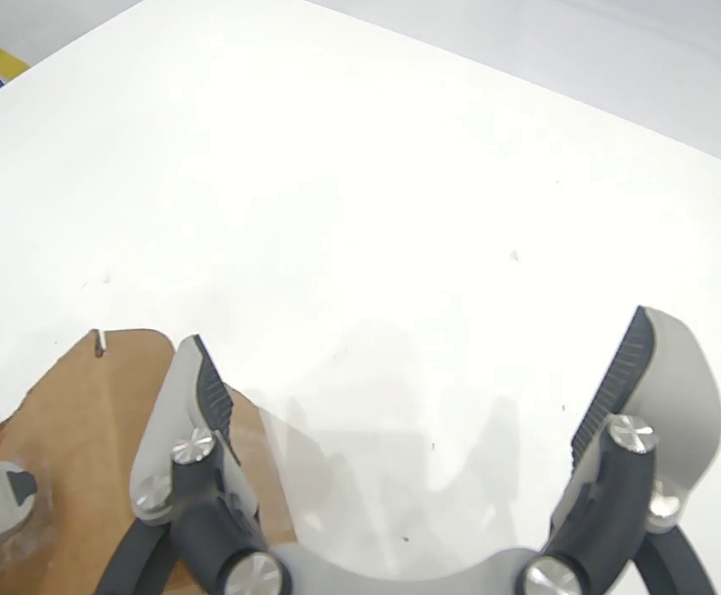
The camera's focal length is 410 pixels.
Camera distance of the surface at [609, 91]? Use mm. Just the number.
1358
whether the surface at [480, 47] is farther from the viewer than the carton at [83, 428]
Yes
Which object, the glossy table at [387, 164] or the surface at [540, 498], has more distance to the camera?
glossy table at [387, 164]
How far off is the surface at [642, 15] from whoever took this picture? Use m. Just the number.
1.59
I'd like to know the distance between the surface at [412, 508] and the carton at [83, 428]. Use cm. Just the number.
15
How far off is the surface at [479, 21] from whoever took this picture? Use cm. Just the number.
163
